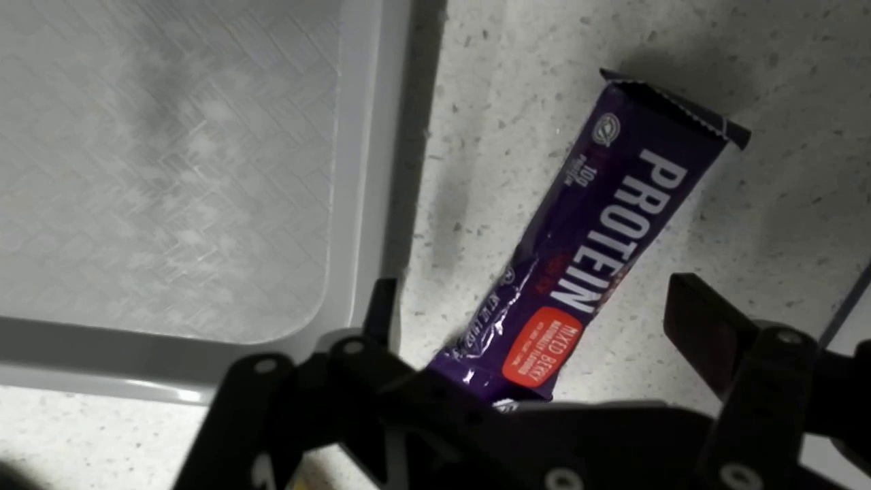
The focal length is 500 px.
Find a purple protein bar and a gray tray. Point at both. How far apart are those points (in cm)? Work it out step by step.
Purple protein bar: pixel (654, 138), depth ≈ 14.4 cm
Gray tray: pixel (201, 113), depth ≈ 15.8 cm
Difference across the image ≈ 13.9 cm
Depth difference = 15.8 - 14.4 = 1.4 cm
Distance = sqrt(difference across the image^2 + depth difference^2) = sqrt(13.9^2 + 1.4^2) = 14.0 cm
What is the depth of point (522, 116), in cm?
16.1
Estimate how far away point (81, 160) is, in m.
0.17
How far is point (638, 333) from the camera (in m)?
0.20
